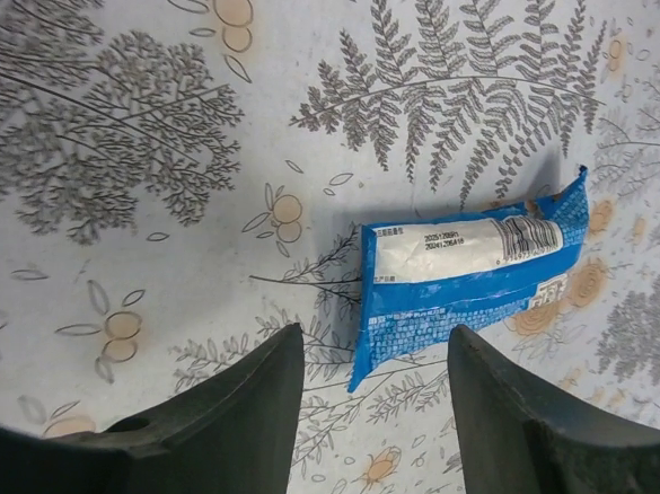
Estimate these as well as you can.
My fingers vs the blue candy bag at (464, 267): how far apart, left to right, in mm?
I need to move sideways to line up with the blue candy bag at (464, 267), and the move is 33 millimetres to the right.
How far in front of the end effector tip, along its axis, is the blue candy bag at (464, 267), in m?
For the fingertips to be even with the blue candy bag at (464, 267), the arm must advance 0.039 metres.
